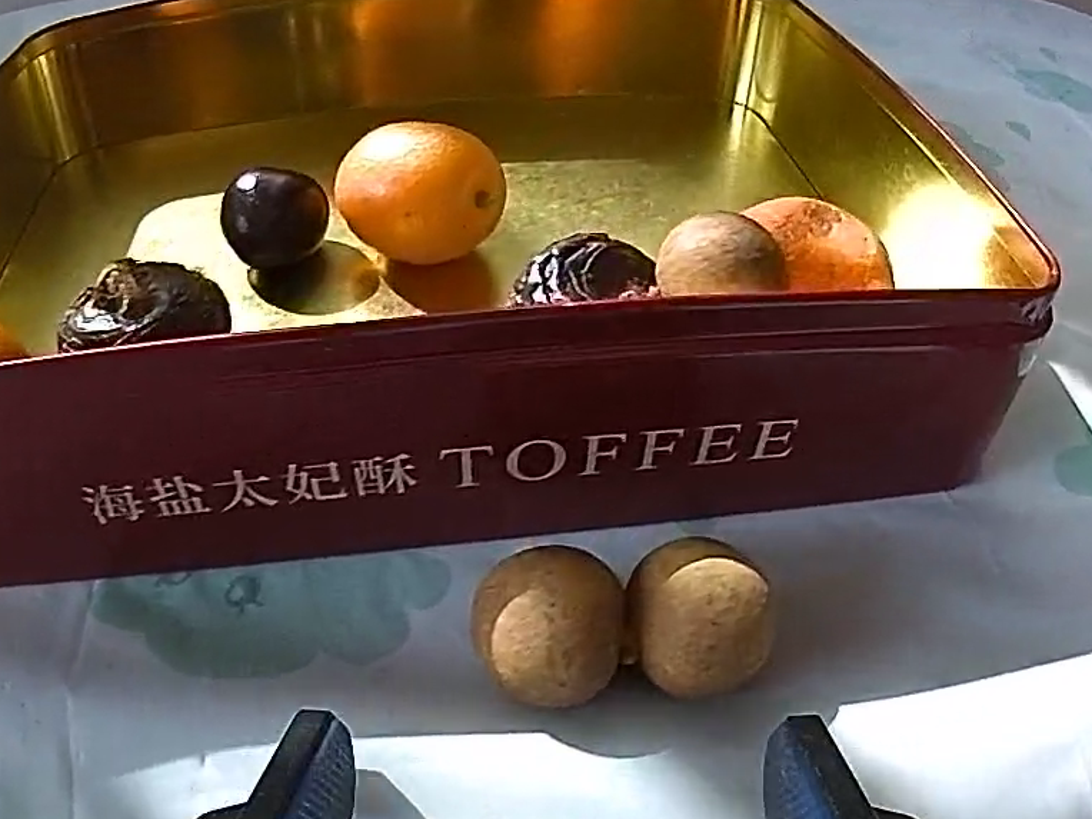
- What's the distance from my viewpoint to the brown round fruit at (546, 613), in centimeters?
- about 12.6 centimeters
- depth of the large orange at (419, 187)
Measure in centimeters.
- about 18.6 centimeters
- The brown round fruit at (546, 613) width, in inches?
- about 0.9 inches
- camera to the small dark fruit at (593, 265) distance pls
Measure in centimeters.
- about 16.4 centimeters
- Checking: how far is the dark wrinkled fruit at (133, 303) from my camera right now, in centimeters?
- about 15.7 centimeters
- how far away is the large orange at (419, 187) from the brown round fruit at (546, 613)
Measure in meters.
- about 0.109 meters
